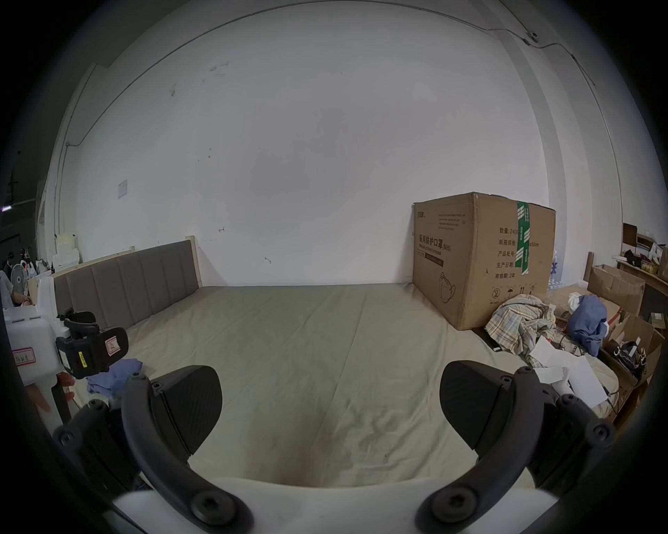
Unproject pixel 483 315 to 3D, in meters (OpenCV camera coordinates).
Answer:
(0.564, 0.182, 0.598)

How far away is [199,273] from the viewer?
126.5 centimetres

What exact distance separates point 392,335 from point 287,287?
748 millimetres

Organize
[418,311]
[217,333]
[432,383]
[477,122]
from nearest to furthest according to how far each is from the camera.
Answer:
[432,383], [217,333], [418,311], [477,122]

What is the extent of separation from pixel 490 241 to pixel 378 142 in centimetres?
85.8

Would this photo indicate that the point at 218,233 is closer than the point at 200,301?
No

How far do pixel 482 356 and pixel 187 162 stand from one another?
200.6 centimetres

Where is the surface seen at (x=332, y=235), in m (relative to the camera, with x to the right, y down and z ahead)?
(-0.010, -0.194, 1.175)

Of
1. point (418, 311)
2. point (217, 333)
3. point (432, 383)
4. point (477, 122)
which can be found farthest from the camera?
point (477, 122)

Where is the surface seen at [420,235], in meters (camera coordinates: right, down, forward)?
(0.487, -0.181, 1.045)

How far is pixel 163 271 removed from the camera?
2.926 ft

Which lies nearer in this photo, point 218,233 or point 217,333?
point 217,333

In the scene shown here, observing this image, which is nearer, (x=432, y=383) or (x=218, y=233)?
(x=432, y=383)

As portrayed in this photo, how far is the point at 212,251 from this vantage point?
1.240 meters

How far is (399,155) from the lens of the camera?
40.26 inches

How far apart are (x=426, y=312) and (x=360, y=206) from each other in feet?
2.285

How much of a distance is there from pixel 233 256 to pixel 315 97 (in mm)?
1188

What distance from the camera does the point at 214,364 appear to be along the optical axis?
483mm

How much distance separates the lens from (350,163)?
1.061 metres

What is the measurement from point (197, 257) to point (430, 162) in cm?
172.8

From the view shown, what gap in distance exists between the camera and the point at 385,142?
39.72 inches

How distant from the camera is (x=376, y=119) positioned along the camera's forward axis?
97.2cm

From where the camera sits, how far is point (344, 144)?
103.2 centimetres
